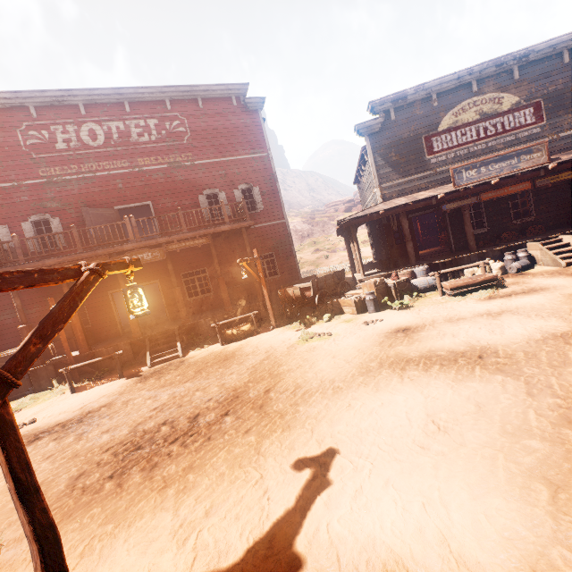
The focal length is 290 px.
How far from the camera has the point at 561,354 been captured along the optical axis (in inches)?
186

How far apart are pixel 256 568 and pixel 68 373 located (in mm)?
10068

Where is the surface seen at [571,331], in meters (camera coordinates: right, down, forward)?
(5.44, 0.86, 5.45)

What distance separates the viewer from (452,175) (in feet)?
38.8

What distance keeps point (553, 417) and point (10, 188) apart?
19.4 meters

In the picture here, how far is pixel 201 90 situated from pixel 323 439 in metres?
17.9

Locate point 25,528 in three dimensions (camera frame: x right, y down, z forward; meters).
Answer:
(-2.18, 2.03, 2.39)

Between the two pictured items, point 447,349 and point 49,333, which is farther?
point 447,349

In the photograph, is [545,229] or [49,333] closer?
[49,333]

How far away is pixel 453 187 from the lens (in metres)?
11.9

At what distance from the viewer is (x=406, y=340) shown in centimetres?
704

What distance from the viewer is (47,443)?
247 inches

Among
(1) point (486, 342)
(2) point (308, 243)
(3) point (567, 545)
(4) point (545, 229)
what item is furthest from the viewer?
(2) point (308, 243)

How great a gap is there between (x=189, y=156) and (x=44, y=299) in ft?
32.8

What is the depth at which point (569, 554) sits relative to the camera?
6.87 feet

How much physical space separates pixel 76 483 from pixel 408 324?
315 inches

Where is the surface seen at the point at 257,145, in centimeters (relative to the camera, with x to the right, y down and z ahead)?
(-165, -825, 1677)

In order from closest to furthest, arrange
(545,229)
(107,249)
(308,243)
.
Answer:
1. (107,249)
2. (545,229)
3. (308,243)

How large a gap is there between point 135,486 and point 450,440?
4311 millimetres

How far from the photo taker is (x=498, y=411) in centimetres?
376

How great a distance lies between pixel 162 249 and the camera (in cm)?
1206

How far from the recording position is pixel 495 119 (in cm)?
1300

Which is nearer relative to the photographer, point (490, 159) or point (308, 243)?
point (490, 159)
